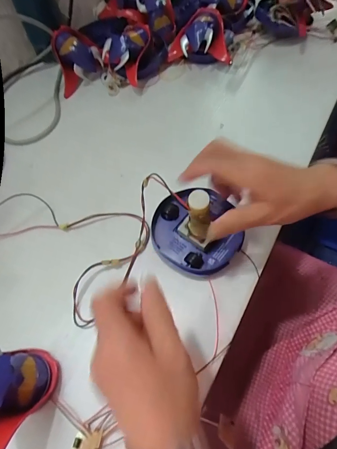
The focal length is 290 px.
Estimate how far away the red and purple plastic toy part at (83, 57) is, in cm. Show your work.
Opposite edges: (61, 26), (77, 89)
Physical size ≈ 12.2 cm
Apparent size = √((77 − 61)² + (89 − 26)²) = 65 px
Depth = focal length × physical size / apparent size = 290 × 12.2 / 65 = 54.4 cm
